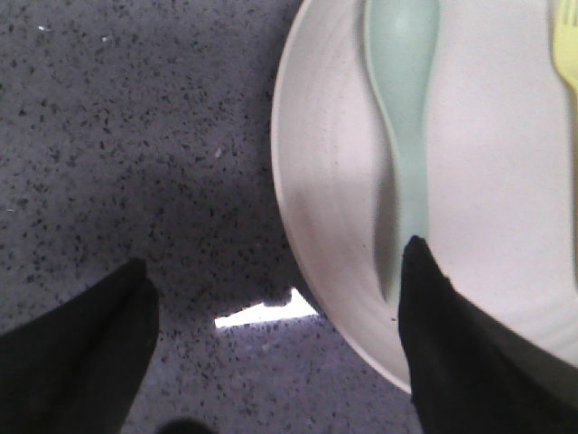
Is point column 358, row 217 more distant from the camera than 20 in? no
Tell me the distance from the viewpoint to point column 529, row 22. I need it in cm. 22 cm
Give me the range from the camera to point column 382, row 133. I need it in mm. 203 mm
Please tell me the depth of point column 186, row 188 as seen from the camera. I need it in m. 0.19 m
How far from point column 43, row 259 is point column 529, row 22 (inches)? 10 in
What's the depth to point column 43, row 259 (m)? 0.18 m
